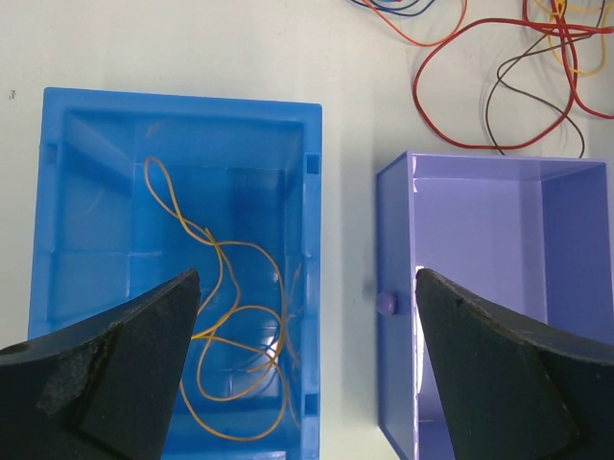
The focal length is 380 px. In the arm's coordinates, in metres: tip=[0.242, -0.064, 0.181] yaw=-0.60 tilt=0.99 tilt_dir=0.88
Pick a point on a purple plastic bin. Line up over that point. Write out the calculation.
Purple plastic bin: at (514, 229)
Where the gripper would land: (281, 274)
Error right in the picture ≈ 0.219 m
Error up in the picture ≈ 0.041 m
Picture right, in the arm's axes = (cos(yaw), sin(yaw)) = (cos(-0.60), sin(-0.60)) = (0.825, -0.565)
Picture up, in the arm's axes = (-sin(yaw), cos(yaw)) = (0.565, 0.825)
Move = error right × picture right + error up × picture up = 0.219 × (0.825, -0.565) + 0.041 × (0.565, 0.825) = (0.204, -0.090) m
New position = tip + move = (0.242, -0.064) + (0.204, -0.090) = (0.446, -0.154) m
Distance to move = √(0.204² + (-0.090)²) = 0.223 m
Lined up already (within 0.02 m)? 0.223 ≥ 0.02, so no
